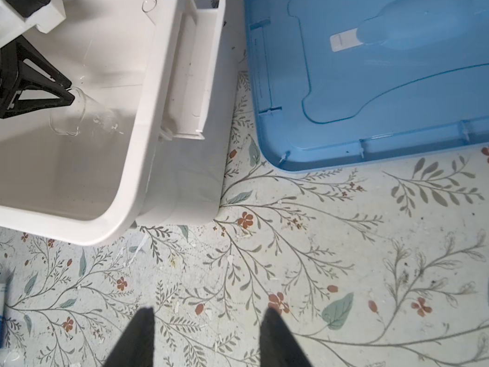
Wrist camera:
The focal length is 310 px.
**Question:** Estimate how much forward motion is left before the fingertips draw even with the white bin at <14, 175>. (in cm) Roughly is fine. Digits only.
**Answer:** 29

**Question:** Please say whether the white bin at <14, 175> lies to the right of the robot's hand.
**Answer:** no

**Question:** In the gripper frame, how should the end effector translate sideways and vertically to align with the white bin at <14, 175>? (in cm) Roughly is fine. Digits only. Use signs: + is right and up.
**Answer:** [-25, -13]

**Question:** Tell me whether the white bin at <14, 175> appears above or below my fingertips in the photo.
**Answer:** above

